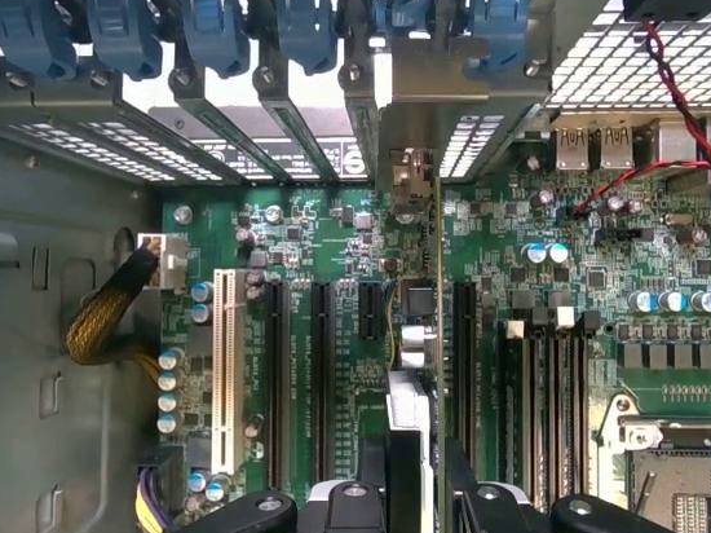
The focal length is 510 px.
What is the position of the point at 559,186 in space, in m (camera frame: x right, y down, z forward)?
(0.089, -0.035, 0.219)

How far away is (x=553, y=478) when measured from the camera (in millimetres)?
214

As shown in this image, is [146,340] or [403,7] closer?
[403,7]

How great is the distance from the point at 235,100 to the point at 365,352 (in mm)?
132

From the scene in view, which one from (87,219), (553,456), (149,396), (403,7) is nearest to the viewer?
(403,7)

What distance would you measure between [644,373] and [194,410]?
198mm

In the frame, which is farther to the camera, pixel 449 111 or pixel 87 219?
pixel 87 219

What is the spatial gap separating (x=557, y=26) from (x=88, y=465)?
21.2cm

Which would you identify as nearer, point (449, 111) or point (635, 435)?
point (449, 111)

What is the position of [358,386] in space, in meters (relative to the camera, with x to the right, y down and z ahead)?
(0.002, 0.053, 0.225)

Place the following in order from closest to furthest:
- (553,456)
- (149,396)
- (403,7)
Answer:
(403,7) → (553,456) → (149,396)

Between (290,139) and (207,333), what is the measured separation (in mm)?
107

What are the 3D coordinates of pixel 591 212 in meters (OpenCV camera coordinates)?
(0.102, -0.023, 0.217)

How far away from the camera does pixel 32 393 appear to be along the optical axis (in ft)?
0.542

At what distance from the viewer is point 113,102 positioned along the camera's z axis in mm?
123

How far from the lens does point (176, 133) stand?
0.504 ft

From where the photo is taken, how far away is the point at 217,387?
0.711 ft

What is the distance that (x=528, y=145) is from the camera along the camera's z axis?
21.3cm

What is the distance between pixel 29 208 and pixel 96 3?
0.273 ft

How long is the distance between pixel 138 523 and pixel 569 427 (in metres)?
0.188

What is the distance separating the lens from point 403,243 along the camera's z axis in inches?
8.88

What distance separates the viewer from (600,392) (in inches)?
8.50

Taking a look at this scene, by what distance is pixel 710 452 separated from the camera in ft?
0.686
